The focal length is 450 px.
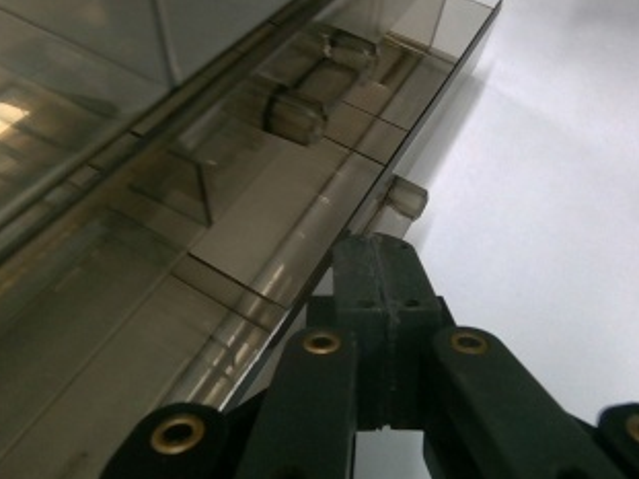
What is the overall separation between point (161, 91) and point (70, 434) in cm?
7.2

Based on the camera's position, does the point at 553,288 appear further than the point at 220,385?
Yes

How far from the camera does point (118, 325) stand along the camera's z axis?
10.4 centimetres

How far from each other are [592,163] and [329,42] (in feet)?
0.435

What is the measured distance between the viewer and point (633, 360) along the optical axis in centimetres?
13.3

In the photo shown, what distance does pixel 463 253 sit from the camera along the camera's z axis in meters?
0.146

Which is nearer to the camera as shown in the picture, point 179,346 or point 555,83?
point 179,346

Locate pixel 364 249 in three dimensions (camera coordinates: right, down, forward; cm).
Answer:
(0.9, 0.2, 9.3)

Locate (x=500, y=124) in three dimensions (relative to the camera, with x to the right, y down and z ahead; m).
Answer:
(0.075, -0.048, 0.185)

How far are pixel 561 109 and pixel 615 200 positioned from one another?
0.166ft

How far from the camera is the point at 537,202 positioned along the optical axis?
16.3 cm

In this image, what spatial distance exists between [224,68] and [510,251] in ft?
0.374

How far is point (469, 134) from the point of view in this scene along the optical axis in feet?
0.586

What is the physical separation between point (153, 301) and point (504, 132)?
14.9 cm

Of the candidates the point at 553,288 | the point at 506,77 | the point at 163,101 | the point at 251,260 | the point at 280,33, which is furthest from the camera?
the point at 506,77

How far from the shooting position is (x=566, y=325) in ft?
0.447

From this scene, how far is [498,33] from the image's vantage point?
223mm

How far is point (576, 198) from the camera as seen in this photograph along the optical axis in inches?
6.57

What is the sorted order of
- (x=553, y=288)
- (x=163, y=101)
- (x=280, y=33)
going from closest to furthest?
(x=163, y=101), (x=280, y=33), (x=553, y=288)

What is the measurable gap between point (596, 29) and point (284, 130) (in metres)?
0.235

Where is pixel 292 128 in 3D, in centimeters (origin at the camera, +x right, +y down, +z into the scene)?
(-0.5, -2.2, 9.1)

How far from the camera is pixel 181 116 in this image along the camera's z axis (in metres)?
0.069
